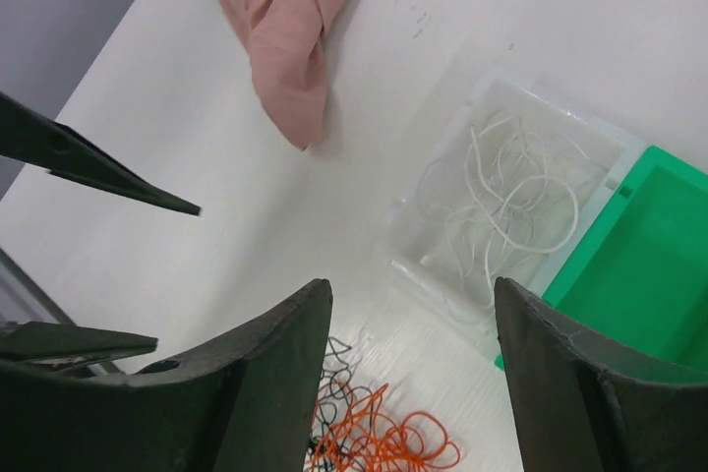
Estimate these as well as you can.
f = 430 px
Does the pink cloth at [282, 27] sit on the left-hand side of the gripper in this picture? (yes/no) yes
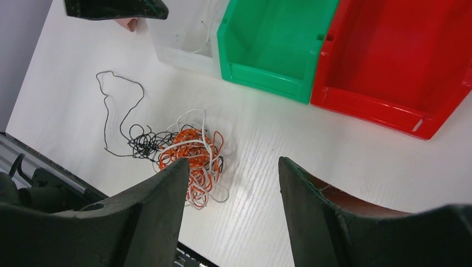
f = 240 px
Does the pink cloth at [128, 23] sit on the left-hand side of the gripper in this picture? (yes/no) yes
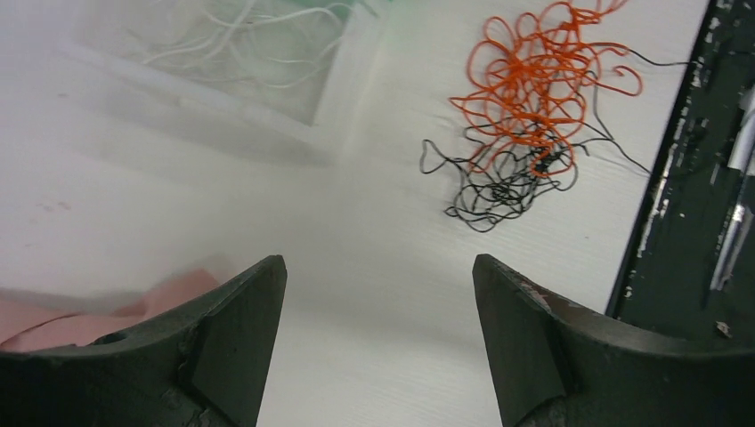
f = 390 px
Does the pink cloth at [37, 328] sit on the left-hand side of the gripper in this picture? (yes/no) yes
